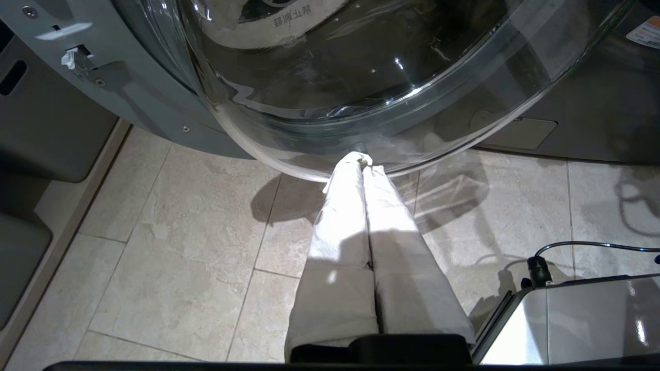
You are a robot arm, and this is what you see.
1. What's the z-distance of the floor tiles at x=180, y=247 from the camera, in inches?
33.6 inches
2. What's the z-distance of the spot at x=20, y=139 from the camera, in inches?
29.2 inches
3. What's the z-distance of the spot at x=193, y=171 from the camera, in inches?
36.8 inches
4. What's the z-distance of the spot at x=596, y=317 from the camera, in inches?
17.7 inches
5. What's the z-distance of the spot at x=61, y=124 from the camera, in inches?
32.5 inches
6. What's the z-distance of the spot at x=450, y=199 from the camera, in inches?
31.8 inches
